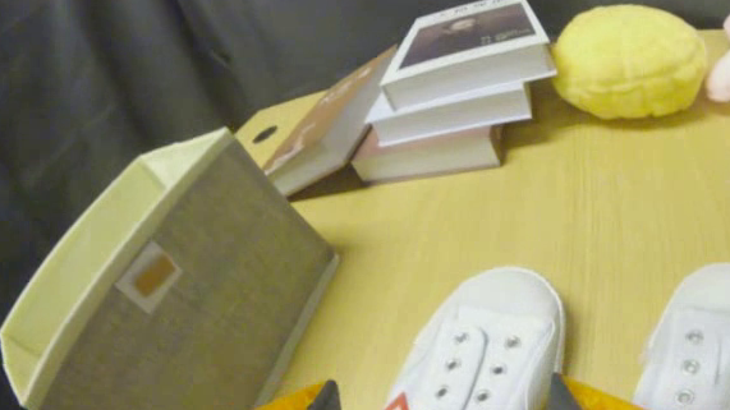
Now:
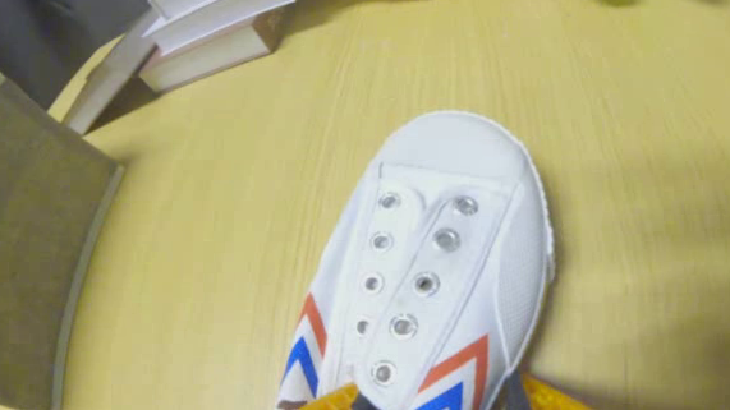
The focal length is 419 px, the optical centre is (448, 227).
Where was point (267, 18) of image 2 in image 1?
[496, 128]
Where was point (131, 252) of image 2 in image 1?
[353, 346]
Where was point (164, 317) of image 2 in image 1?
out of view
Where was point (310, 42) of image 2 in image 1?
[539, 161]
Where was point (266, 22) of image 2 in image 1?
[494, 132]
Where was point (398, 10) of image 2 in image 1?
[621, 139]
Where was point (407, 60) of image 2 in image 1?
[649, 196]
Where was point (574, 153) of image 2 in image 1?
out of view
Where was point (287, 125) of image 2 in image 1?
[540, 247]
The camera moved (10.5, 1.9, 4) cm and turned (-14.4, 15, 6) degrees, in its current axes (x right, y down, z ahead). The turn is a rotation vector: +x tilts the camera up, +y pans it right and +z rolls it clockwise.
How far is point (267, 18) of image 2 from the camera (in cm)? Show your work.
Match in image 1: (496, 128)
Lens distortion: too large to triangulate
Depth ≈ 34.2 cm
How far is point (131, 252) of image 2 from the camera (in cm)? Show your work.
Match in image 1: (353, 346)
Lens distortion: too large to triangulate
Depth ≈ 26.8 cm
